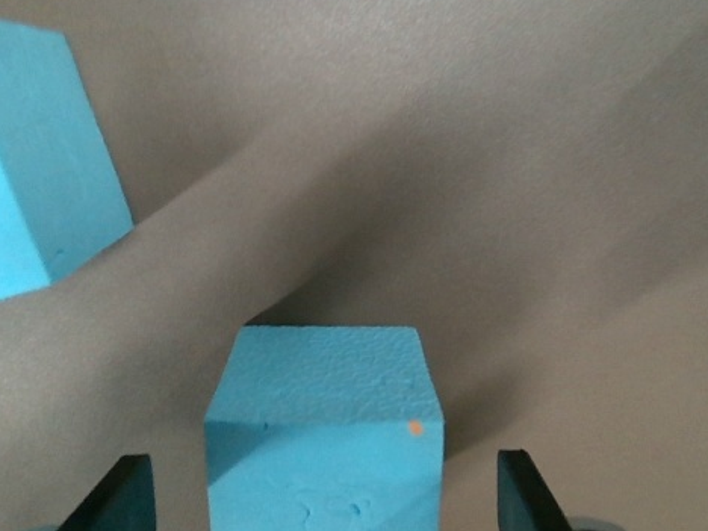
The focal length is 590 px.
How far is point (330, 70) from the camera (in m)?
0.177
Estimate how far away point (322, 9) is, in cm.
17.2
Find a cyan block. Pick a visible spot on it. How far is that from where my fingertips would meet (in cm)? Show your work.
Where the fingertips would meet: at (326, 459), depth: about 16.4 cm
Cyan block: at (322, 424), depth: about 14.2 cm
Ahead = object depth - fingertip depth = 14.2 - 16.4 = -2.2 cm
Right of the fingertips: about 0.1 cm
Down from the fingertips: about -1.6 cm
Distance = sqrt(ahead^2 + right^2 + down^2) = sqrt((-2.2)^2 + 0.1^2 + (-1.6)^2) = 2.7 cm
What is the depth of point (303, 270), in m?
0.192
